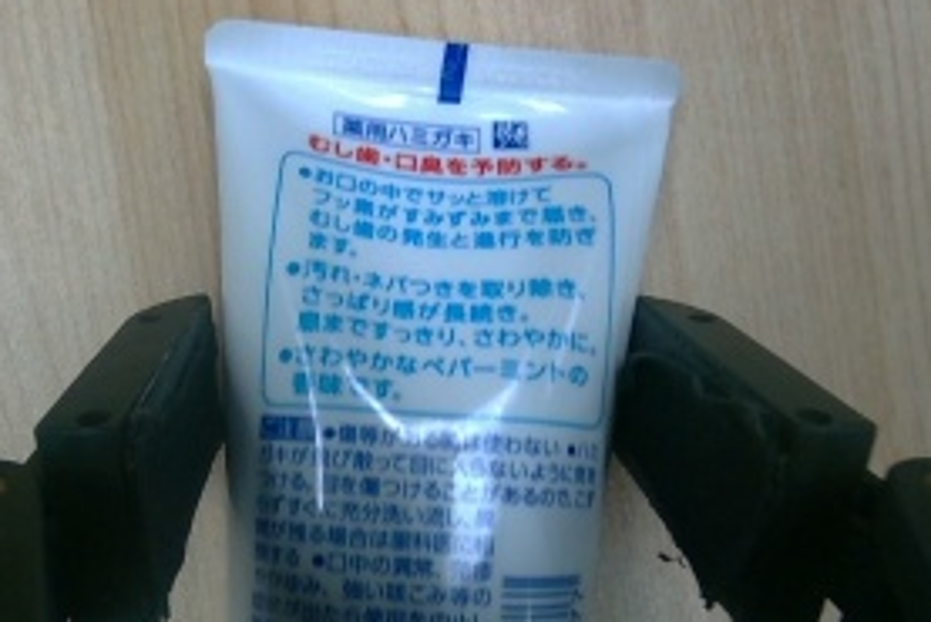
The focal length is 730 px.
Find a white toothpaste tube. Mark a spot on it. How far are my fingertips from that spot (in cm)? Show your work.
Where the fingertips would meet: at (428, 373), depth ≈ 11.2 cm
White toothpaste tube: at (438, 166), depth ≈ 8.3 cm
Forward = object depth - fingertip depth = 8.3 - 11.2 = -2.9 cm
Right of the fingertips ≈ -0.1 cm
Down from the fingertips ≈ -2.4 cm
Total distance = √(forward² + right² + down²) = √((-2.9)² + (-0.1)² + (-2.4)²) = 3.8 cm
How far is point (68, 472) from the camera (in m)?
0.068
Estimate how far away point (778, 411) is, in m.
0.070
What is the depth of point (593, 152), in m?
0.085
